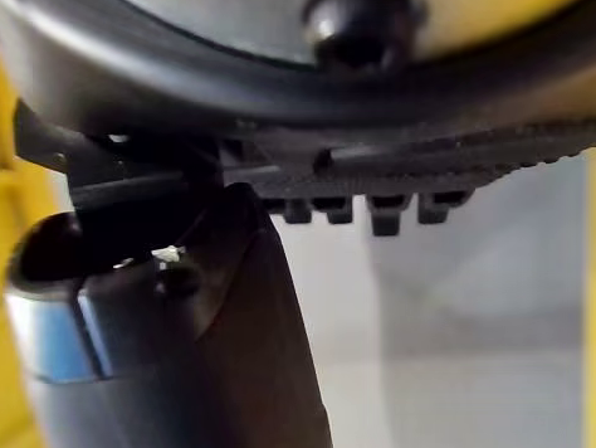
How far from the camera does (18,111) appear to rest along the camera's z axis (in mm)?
72

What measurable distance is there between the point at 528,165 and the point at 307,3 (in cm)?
5.4

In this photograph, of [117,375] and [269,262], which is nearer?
[117,375]

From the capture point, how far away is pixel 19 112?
0.072 meters

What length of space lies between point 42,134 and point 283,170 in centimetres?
4.3

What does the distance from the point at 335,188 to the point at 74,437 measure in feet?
0.222

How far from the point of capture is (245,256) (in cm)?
7.2

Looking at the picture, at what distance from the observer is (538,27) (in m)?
0.051

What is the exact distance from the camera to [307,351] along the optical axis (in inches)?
3.62

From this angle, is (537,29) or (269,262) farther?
(269,262)

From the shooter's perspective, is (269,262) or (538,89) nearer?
(538,89)

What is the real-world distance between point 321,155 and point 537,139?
3.7cm

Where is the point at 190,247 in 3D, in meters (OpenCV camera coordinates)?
(-0.017, 0.004, 0.062)

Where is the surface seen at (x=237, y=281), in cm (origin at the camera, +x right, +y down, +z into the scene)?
(-1.1, 1.0, 6.9)

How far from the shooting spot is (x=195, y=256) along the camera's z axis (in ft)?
0.204

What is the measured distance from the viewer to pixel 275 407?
7.6cm

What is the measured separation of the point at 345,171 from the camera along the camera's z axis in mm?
80

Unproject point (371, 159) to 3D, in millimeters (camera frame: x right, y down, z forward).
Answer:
(14, -13, 75)

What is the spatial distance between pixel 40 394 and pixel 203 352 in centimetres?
2.6

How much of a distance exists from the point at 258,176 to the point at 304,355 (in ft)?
0.143

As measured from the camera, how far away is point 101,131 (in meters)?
0.067
